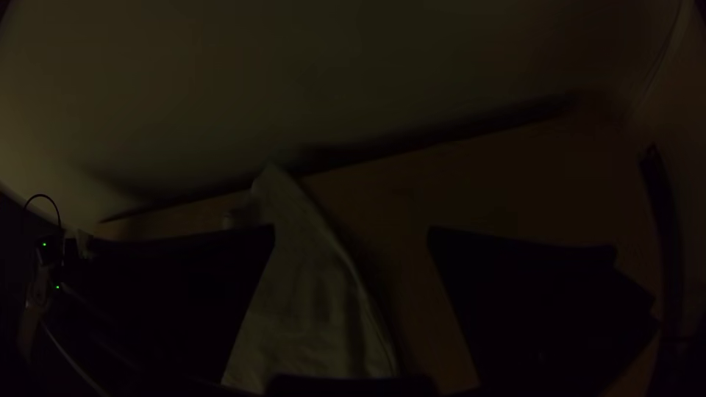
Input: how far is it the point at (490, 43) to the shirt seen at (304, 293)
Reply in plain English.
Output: It comes to 28.9 centimetres.
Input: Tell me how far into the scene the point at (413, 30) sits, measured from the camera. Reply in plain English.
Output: The depth is 16.7 centimetres.
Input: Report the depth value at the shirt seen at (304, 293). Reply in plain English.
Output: Around 22.2 centimetres.
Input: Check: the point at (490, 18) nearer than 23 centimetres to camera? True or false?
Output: true
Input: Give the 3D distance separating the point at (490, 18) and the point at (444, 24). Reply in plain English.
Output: I'd say 4.2 centimetres.
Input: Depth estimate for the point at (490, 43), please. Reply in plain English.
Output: Roughly 17.7 centimetres from the viewpoint.
